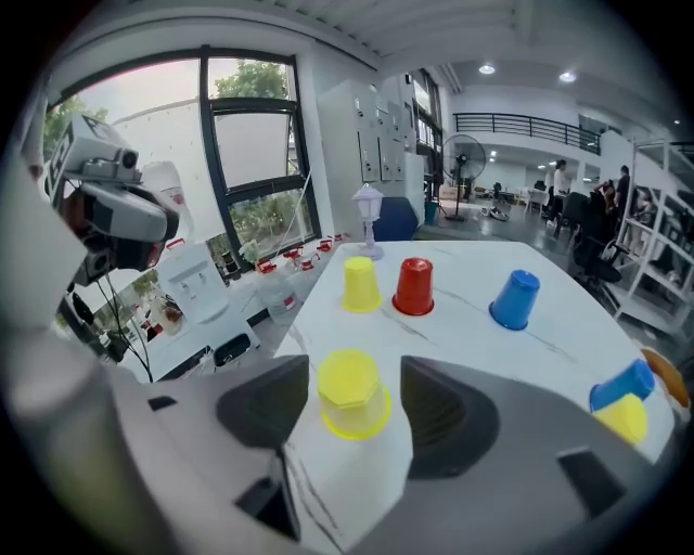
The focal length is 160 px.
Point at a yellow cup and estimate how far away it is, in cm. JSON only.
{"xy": [362, 283], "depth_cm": 25.7}
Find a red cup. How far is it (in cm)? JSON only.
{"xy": [414, 285], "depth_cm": 23.7}
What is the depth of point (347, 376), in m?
0.108
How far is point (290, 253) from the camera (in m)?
1.303
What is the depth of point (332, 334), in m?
0.242
